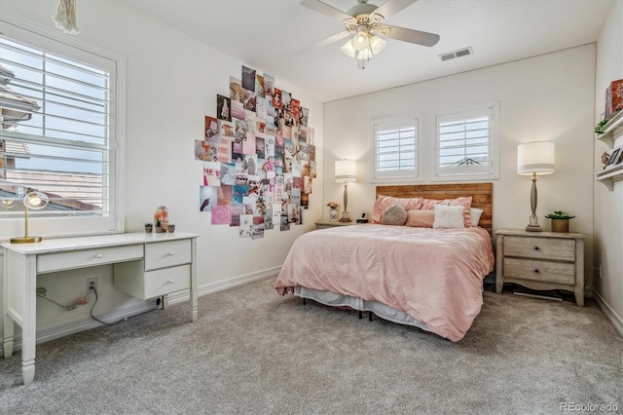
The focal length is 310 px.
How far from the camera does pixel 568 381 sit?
1685 mm

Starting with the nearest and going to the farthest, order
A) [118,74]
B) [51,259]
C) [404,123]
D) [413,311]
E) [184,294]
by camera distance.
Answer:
[51,259] → [413,311] → [118,74] → [184,294] → [404,123]

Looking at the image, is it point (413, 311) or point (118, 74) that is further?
point (118, 74)

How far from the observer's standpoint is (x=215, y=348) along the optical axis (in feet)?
6.84

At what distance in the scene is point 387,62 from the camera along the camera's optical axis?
12.2ft

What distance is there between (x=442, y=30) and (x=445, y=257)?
2.28m

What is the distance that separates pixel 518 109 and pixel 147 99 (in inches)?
161

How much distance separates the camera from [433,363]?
187 cm

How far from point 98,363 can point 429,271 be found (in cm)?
222

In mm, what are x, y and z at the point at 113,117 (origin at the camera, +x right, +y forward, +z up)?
(-1644, 2557, 747)

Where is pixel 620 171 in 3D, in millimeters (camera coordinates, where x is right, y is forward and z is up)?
(2093, 2086, 241)

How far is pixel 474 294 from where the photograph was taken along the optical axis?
213 cm

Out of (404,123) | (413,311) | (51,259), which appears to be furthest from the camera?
(404,123)

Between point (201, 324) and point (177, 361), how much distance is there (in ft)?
1.91

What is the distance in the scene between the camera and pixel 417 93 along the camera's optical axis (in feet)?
14.4

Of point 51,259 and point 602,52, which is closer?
point 51,259

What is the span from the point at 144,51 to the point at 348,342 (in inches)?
118

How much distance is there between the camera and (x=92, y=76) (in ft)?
8.05

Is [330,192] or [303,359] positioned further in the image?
[330,192]

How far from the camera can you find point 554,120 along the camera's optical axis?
3.51 meters

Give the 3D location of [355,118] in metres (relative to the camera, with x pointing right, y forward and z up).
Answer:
(0.71, 4.94, 1.43)

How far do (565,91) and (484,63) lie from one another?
0.91 m

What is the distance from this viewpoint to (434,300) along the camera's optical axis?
209 cm
